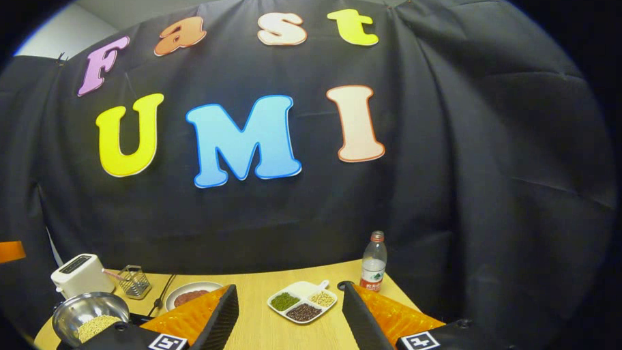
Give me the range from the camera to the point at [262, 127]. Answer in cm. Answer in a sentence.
In this image, the depth of the point at [262, 127] is roughly 66.6 cm.
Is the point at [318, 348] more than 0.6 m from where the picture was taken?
no
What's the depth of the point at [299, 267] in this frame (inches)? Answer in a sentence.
The distance from the camera to the point at [299, 267] is 28.6 in.
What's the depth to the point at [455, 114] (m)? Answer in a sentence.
Seen from the camera, the point at [455, 114] lies at a depth of 0.636 m.
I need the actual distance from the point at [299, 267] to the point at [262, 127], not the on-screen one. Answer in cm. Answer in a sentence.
Measured in 3D, the distance from the point at [299, 267] to the point at [262, 127] is 56.6 cm.
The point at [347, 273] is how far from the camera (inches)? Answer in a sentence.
The point at [347, 273] sits 25.0 in from the camera.
